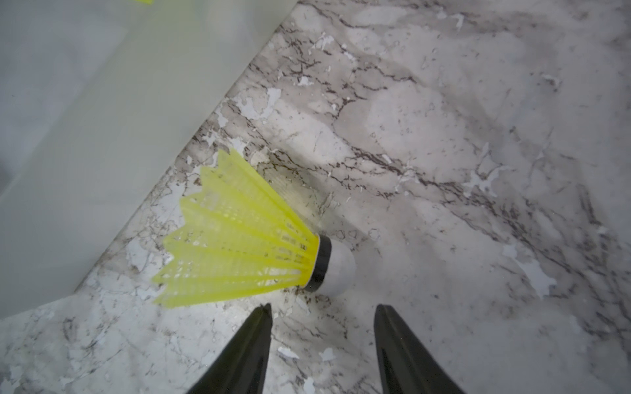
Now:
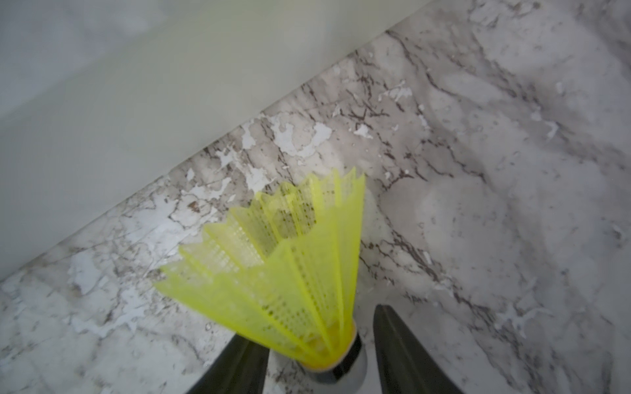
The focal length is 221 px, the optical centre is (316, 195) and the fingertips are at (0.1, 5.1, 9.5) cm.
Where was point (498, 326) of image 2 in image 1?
[467, 194]
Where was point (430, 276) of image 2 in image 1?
[394, 172]
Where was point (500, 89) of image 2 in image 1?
[404, 7]
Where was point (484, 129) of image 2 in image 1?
[401, 42]
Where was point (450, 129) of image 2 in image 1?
[372, 53]
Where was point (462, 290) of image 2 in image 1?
[425, 174]
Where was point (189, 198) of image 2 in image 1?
[193, 177]
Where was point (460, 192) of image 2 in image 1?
[397, 97]
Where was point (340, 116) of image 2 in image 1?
[283, 77]
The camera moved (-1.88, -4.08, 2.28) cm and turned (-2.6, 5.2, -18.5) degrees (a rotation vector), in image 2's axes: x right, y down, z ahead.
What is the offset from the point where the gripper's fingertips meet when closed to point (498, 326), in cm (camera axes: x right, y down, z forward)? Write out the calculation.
Same point in image 1: (467, 194)
Lens distortion: small
Without the rotation = (467, 194) rotated by (2.6, -5.2, 18.5) degrees = (434, 227)
Disparity in y = 227 - 326 = -99 px
Pixels from centre = 227 - 195 = 32 px
Depth = (focal length * move down - pixels from centre * move ahead) / disparity = (221 * (-4.08) - 32 * 2.28) / (-99) = (-901.68 - 72.96) / (-99) = -974.64 / (-99) = 9.8 cm
Right of the camera ~ 8.1 cm
Down from the camera ~ 5.4 cm
Offset = (right, down, depth) - fingertips = (8.1, 5.4, 9.8) - (0.1, 5.1, 9.5) = (8.0, 0.3, 0.3) cm
Between the fingers? no
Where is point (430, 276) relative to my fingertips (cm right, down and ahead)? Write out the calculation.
Same point in image 1: (394, 172)
Lens distortion: small
Without the rotation = (394, 172) rotated by (2.6, -5.2, 18.5) degrees = (377, 185)
Disparity in y = 185 - 276 = -91 px
Pixels from centre = 185 - 195 = -10 px
Depth = (focal length * move down - pixels from centre * move ahead) / disparity = (221 * (-4.08) - (-10) * 2.28) / (-91) = (-901.68 - (-22.8)) / (-91) = -878.88 / (-91) = 9.7 cm
Right of the camera ~ 5.0 cm
Down from the camera ~ 3.3 cm
Offset = (right, down, depth) - fingertips = (5.0, 3.3, 9.7) - (0.1, 5.1, 9.5) = (4.9, -1.8, 0.2) cm
Between the fingers? maybe
